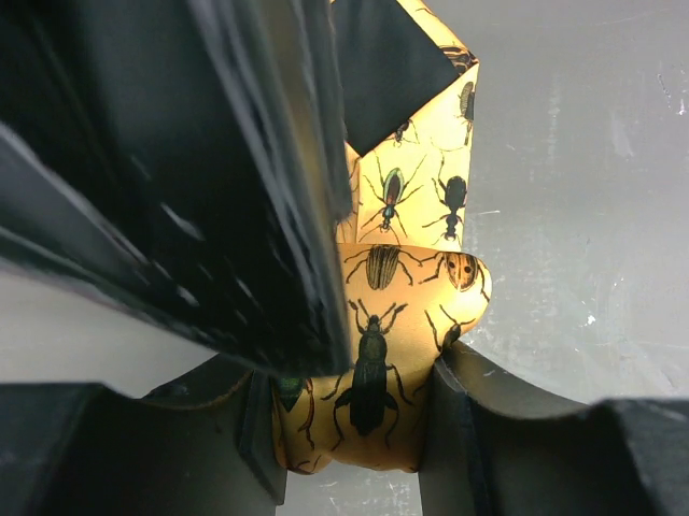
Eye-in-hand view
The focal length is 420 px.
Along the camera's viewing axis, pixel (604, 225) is 14.9 cm out.
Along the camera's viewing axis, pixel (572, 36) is 14.6 cm out.
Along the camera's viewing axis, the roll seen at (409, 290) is 10.1 cm out.
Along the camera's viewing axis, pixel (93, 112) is 3.9 cm out.
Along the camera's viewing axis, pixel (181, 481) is 5.1 cm out.
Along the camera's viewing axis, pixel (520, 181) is 14.9 cm out.
